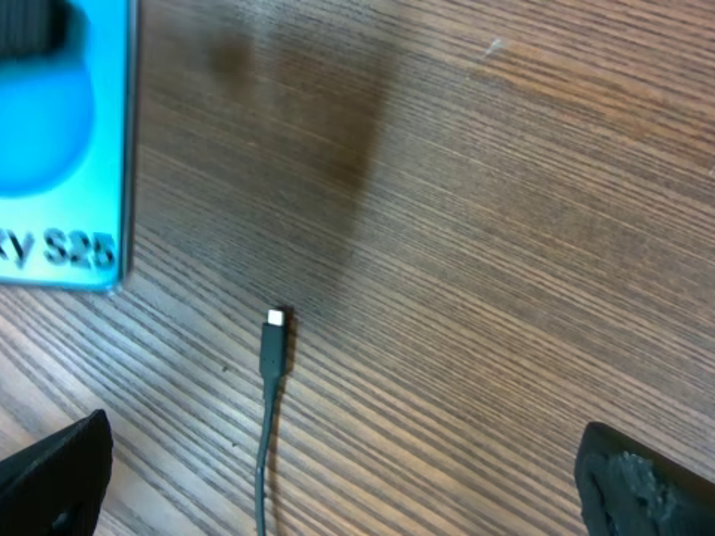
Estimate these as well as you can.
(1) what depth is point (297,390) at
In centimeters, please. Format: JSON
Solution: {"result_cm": 21.4}
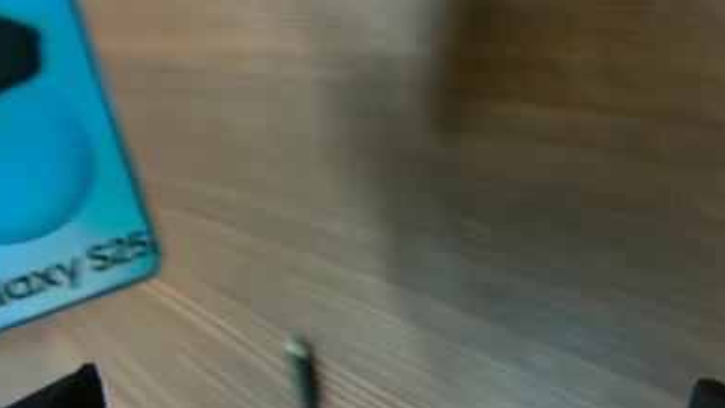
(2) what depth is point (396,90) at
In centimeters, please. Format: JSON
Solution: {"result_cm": 22.4}
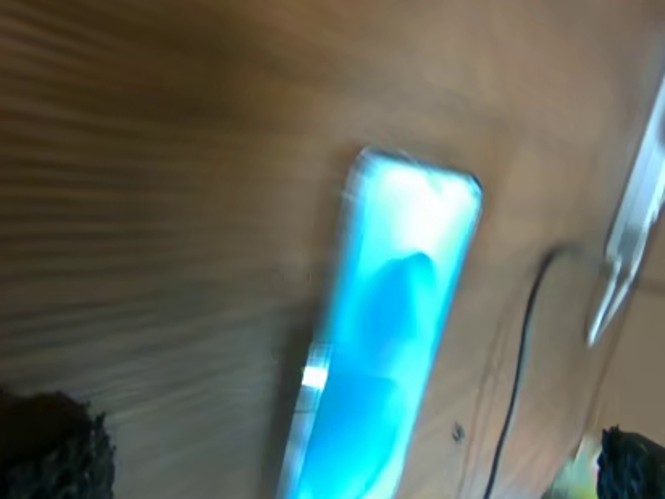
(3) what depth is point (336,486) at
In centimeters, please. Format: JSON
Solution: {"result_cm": 16.9}
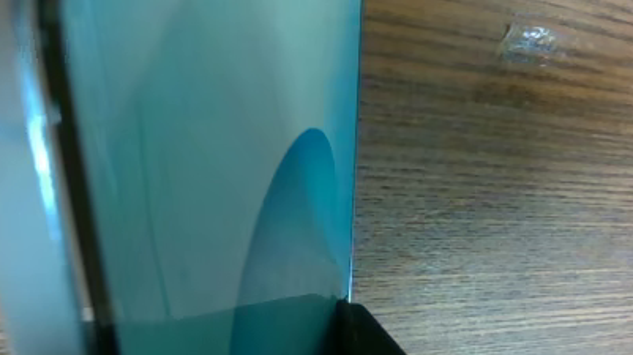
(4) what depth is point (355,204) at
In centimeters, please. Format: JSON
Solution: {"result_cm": 10.5}
